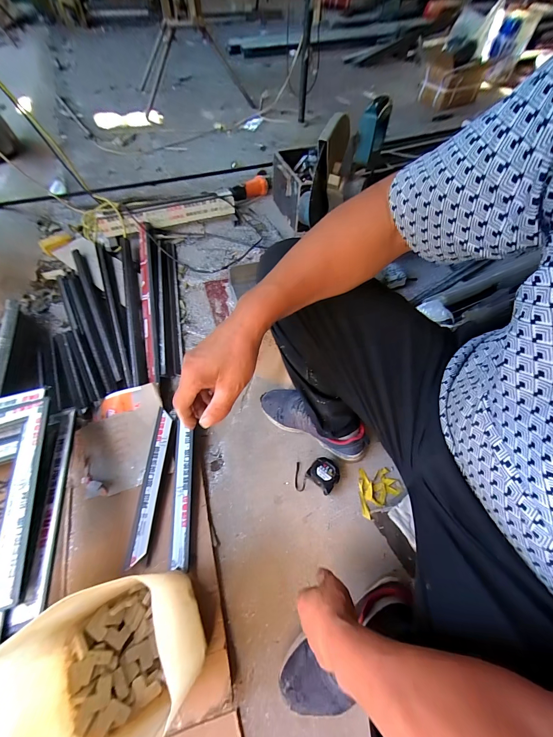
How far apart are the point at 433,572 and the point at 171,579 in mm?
405

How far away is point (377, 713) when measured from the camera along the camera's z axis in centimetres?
24.8

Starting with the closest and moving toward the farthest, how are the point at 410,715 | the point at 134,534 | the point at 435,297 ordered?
1. the point at 410,715
2. the point at 134,534
3. the point at 435,297

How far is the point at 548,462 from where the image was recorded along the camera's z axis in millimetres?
199

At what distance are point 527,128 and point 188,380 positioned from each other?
345mm

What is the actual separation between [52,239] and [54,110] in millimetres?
1245

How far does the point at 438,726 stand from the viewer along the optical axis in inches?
8.05

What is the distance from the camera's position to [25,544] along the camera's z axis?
0.479 metres

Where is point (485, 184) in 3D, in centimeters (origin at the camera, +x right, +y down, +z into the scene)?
(16.1, -14.1, 22.1)

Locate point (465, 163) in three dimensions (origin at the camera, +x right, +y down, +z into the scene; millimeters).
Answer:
(151, -164, 229)

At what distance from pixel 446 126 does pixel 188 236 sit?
77.93 inches

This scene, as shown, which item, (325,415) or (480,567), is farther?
(325,415)

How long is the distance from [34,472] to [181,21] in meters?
2.385

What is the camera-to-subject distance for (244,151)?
165.8cm

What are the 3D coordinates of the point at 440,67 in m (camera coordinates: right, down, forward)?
(1.019, -1.878, 1.791)

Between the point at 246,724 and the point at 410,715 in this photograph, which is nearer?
the point at 410,715

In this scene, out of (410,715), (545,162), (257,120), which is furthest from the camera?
(257,120)

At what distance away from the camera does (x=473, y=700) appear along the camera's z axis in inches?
8.06

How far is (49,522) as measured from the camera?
0.520 m

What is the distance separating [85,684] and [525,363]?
2.482 ft

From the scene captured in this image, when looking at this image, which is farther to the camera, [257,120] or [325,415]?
[257,120]

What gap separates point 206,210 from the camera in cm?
114.2

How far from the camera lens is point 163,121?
5.462 ft
